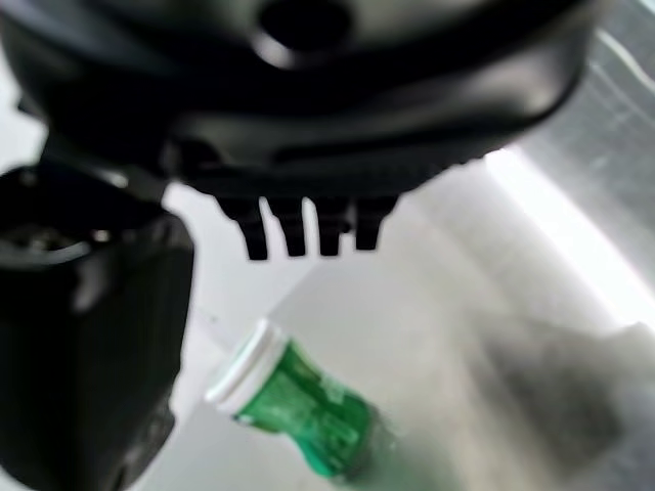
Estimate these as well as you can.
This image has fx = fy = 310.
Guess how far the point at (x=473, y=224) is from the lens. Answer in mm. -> Roughly 221 mm.
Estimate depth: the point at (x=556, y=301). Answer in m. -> Approximately 0.140 m.
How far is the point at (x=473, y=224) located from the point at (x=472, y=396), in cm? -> I get 12.3 cm.
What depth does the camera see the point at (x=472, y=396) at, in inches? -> I'd say 5.7 in.
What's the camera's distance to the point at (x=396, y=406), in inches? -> The camera is 7.1 in from the point at (x=396, y=406).
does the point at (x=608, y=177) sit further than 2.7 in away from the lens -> Yes
